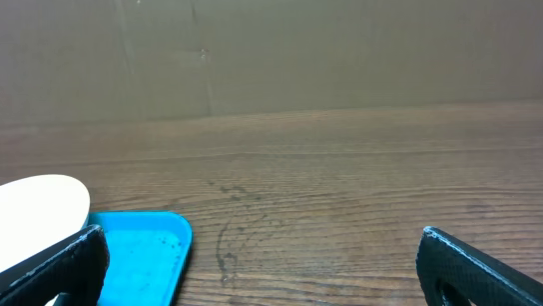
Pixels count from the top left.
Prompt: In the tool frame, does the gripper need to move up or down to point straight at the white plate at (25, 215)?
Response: down

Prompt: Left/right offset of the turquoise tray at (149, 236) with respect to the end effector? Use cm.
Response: left by 12.3

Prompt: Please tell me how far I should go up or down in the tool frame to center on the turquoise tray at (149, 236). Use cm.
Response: down by 18.6

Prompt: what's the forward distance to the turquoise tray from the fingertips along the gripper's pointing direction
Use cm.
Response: 19.8

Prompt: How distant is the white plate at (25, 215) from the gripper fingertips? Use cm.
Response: 41.3

